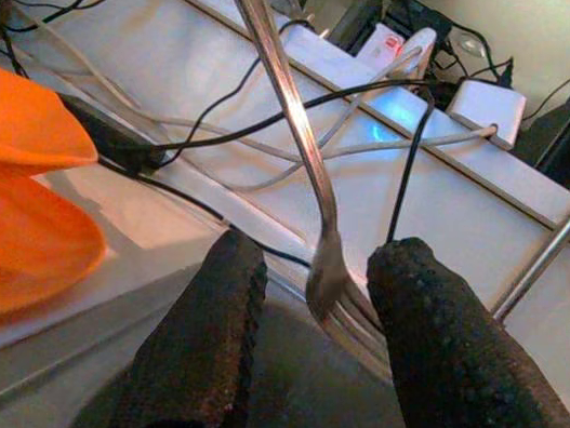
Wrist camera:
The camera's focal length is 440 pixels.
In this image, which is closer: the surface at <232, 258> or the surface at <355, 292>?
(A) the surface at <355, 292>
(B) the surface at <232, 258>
(B) the surface at <232, 258>
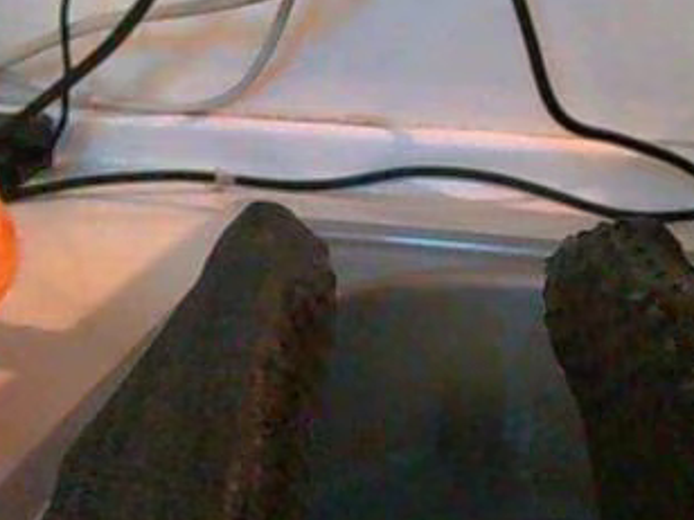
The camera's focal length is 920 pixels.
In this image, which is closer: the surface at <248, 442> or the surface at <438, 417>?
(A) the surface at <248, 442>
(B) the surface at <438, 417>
(A) the surface at <248, 442>
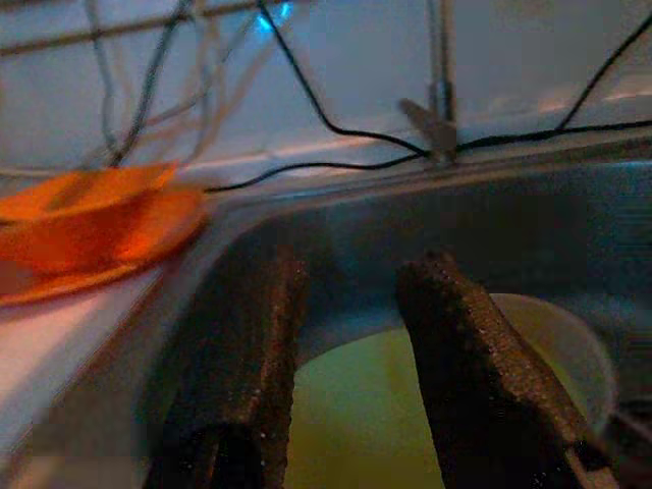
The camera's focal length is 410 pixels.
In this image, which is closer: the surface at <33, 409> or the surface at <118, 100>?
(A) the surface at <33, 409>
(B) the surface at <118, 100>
(A) the surface at <33, 409>
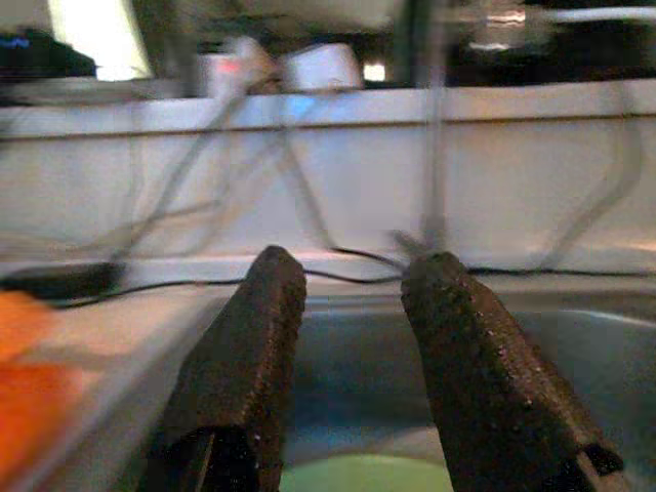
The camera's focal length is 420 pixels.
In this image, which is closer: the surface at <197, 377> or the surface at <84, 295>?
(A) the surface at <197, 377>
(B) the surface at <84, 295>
(A) the surface at <197, 377>
